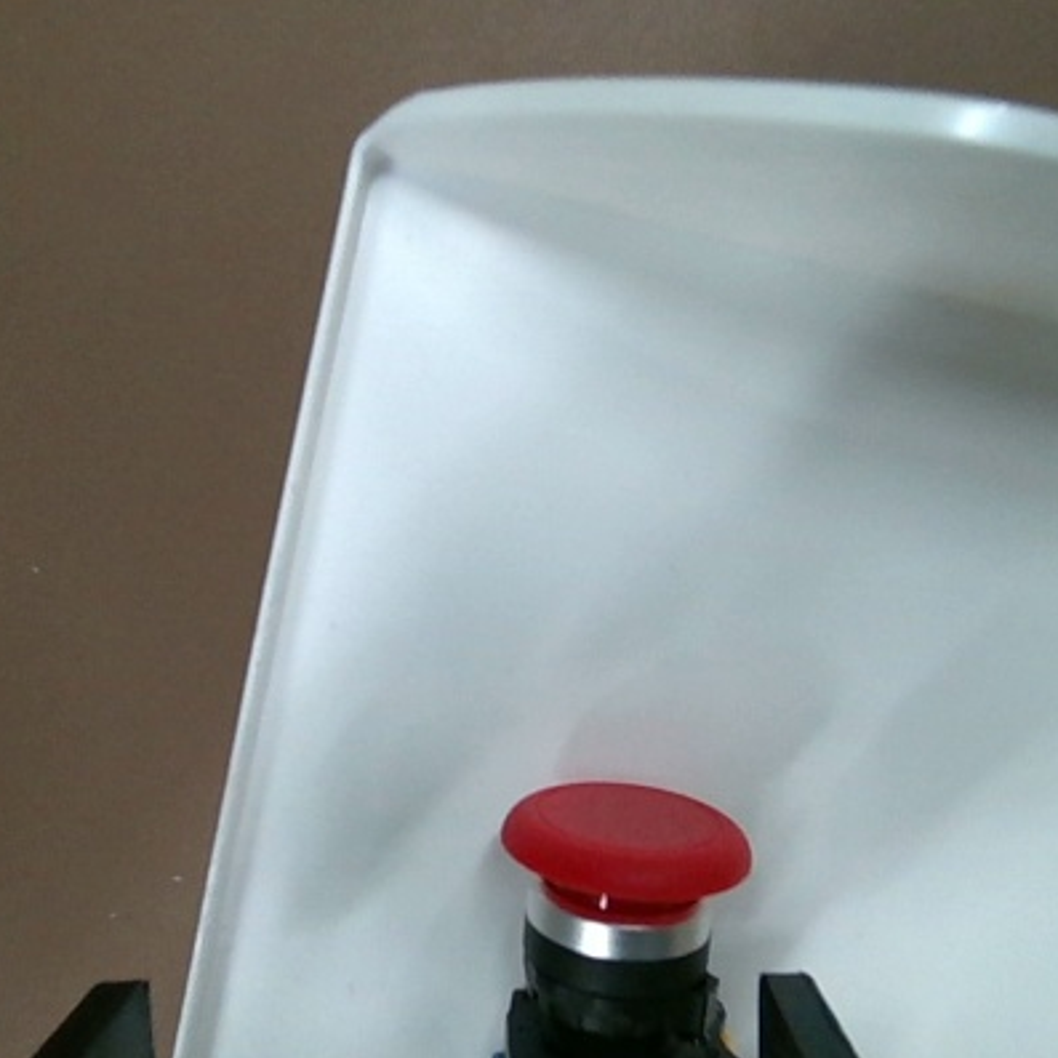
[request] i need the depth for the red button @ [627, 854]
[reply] 151 millimeters
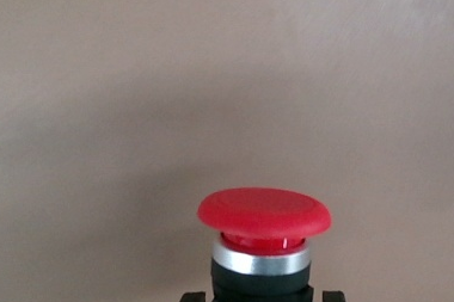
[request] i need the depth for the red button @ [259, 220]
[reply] 125 millimeters
